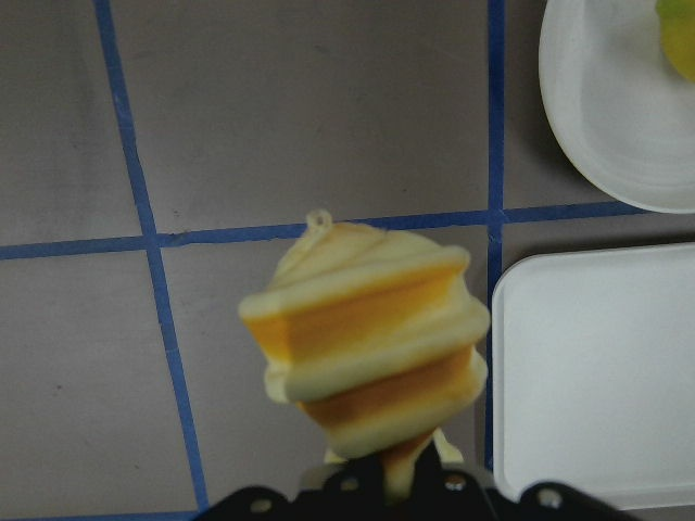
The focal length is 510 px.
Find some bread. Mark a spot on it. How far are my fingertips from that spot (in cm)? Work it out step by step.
Where the fingertips would meet: at (386, 442), depth ≈ 16.0 cm
Bread: at (369, 335), depth ≈ 11.3 cm
Ahead = object depth - fingertip depth = 11.3 - 16.0 = -4.7 cm
Right of the fingertips ≈ -0.7 cm
Down from the fingertips ≈ -4.1 cm
Distance = √(ahead² + right² + down²) = √((-4.7)² + (-0.7)² + (-4.1)²) = 6.3 cm
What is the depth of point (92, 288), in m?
0.363
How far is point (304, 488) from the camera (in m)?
0.122
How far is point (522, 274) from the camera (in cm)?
35.4
